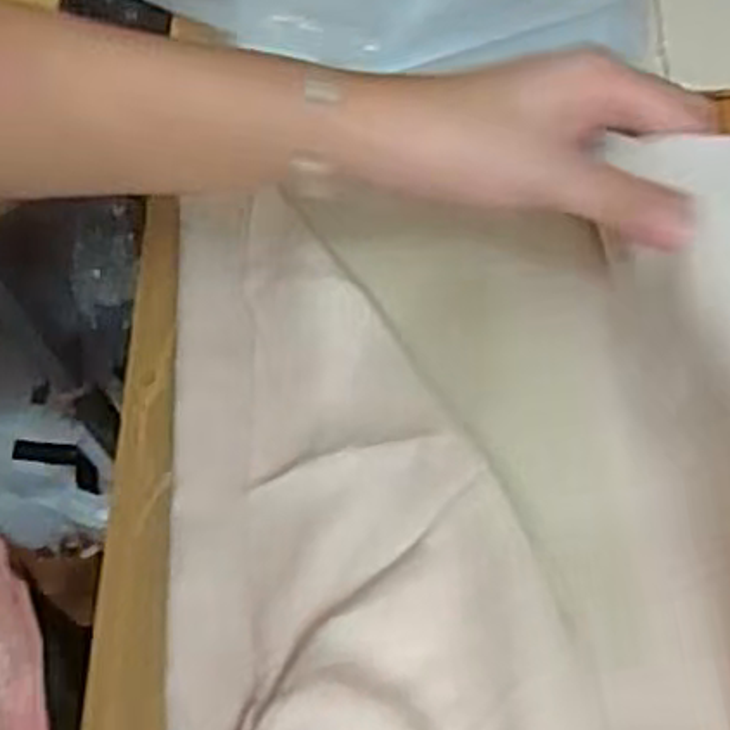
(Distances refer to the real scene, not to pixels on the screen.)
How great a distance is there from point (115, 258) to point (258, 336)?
264 mm

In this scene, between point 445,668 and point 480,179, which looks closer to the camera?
point 480,179

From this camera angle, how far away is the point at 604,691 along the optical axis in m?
0.479

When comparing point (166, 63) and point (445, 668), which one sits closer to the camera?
point (166, 63)

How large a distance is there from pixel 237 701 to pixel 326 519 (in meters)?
0.081

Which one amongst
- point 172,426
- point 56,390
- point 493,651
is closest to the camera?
point 493,651

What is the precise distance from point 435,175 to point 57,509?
1093 millimetres

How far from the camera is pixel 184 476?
502 mm

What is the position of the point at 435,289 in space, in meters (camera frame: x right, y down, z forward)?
(0.033, -0.035, 0.521)

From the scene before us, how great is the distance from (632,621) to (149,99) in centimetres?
29.3

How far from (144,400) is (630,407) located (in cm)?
22.2

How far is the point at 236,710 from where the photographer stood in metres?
0.465

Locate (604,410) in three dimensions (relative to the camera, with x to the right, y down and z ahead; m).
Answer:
(0.106, 0.020, 0.492)

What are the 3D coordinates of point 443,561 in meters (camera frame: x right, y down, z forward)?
(0.034, 0.083, 0.479)

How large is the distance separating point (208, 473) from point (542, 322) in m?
0.165

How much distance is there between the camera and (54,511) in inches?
53.55

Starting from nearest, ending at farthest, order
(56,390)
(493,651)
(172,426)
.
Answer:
1. (493,651)
2. (172,426)
3. (56,390)

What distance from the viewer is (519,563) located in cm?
47.1

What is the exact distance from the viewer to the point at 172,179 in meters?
0.387

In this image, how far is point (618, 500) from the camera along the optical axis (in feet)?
1.593

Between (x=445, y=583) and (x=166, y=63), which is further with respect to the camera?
(x=445, y=583)

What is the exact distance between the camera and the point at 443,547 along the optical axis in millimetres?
480

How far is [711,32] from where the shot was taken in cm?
57.8
